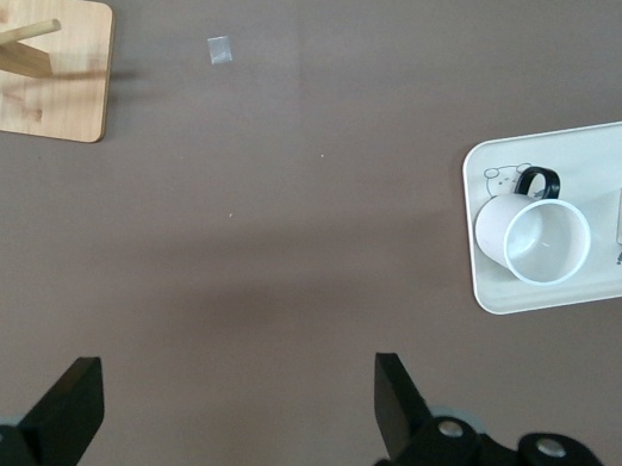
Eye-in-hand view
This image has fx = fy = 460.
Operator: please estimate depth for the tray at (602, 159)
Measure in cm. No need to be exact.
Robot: 57 centimeters
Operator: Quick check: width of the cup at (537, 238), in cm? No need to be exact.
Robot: 10 centimeters
